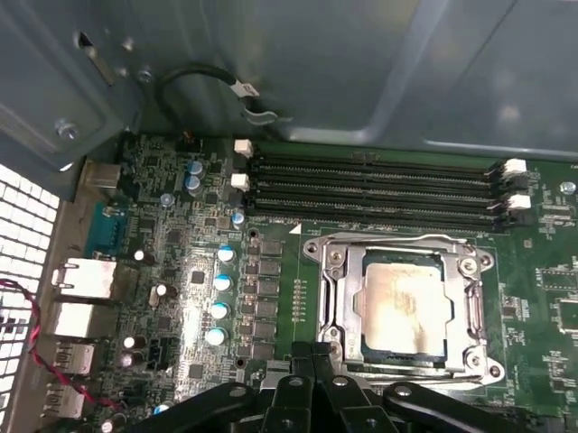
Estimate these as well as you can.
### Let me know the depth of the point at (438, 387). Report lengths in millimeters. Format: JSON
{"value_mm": 171}

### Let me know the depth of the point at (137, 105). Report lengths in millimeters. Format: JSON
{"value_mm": 168}

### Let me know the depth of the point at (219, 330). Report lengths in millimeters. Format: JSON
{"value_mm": 172}

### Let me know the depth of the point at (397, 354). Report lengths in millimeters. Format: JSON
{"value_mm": 176}

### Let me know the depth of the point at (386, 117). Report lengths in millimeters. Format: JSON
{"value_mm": 185}

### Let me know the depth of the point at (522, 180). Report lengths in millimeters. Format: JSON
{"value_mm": 186}

